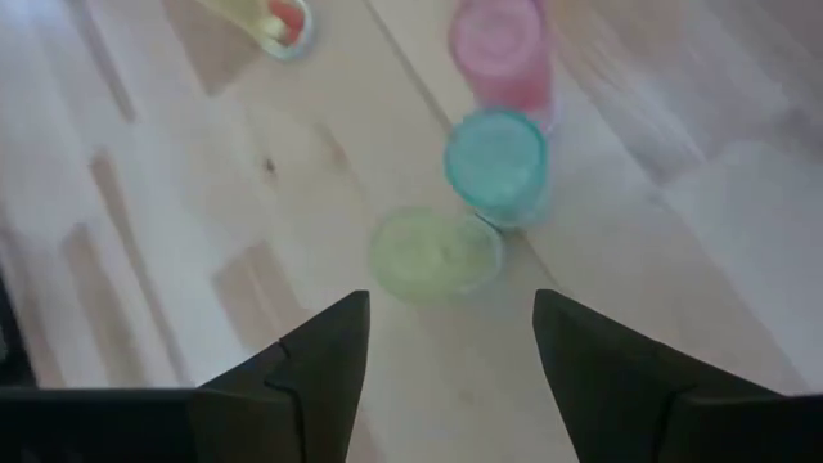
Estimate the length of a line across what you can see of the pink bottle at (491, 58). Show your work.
Actual span ≈ 2.3 cm
Endpoints: (453, 58), (548, 58)
Span in pixels = 548 − 453 = 95 px
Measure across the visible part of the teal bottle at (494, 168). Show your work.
Actual span ≈ 2.3 cm
Endpoints: (444, 168), (548, 168)
Span in pixels = 548 − 444 = 104 px
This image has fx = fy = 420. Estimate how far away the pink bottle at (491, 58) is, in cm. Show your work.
Distance = focal length × actual span ÷ span in pixels = 420 × 2.3 ÷ 95 = 10.2 cm
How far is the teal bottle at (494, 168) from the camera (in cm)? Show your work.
Distance = focal length × actual span ÷ span in pixels = 420 × 2.3 ÷ 104 = 9.3 cm
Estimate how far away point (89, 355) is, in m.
0.224
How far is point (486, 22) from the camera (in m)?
0.094
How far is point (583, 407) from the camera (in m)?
0.082
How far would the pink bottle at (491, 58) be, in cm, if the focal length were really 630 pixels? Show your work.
Distance = focal length × actual span ÷ span in pixels = 630 × 2.3 ÷ 95 = 15.3 cm
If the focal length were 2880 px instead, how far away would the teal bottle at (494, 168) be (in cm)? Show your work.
Distance = focal length × actual span ÷ span in pixels = 2880 × 2.3 ÷ 104 = 63.7 cm
